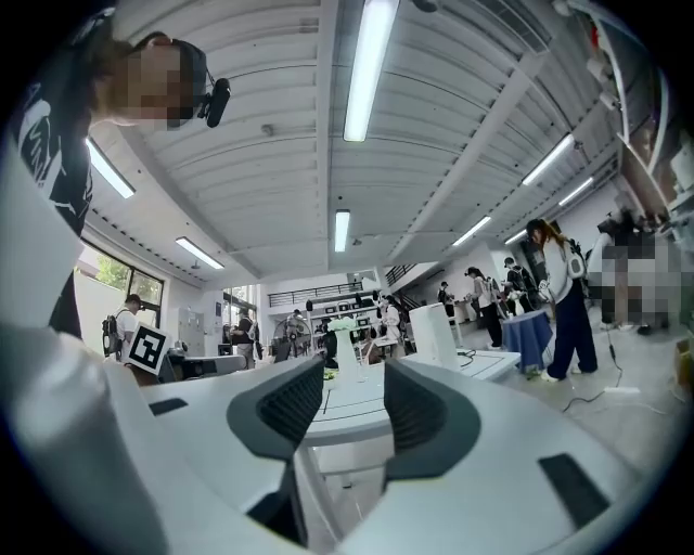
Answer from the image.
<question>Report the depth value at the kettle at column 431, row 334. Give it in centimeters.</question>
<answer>About 48.3 cm.</answer>
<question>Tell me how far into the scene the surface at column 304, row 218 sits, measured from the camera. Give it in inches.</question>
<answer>About 100.7 in.</answer>
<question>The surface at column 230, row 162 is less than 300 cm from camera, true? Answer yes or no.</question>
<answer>Yes.</answer>
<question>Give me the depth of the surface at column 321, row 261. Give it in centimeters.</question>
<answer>About 422.8 cm.</answer>
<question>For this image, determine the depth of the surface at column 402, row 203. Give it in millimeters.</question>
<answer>About 2613 mm.</answer>
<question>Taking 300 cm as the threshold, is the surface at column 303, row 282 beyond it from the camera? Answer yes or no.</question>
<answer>Yes.</answer>
